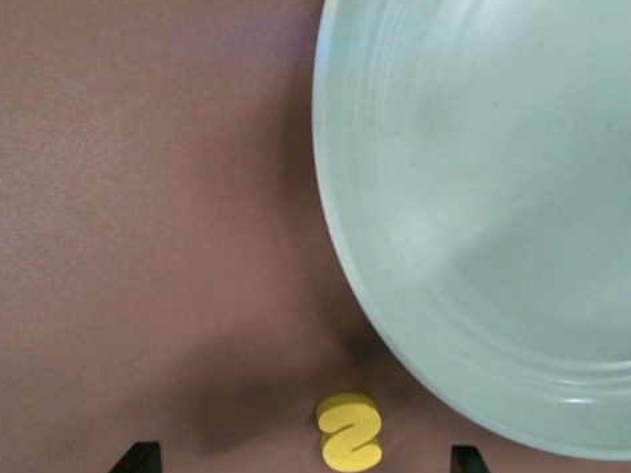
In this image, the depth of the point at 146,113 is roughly 0.148 m.
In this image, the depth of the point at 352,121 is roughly 0.138 m.
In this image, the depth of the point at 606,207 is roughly 0.155 m.
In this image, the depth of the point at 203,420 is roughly 0.164 m.
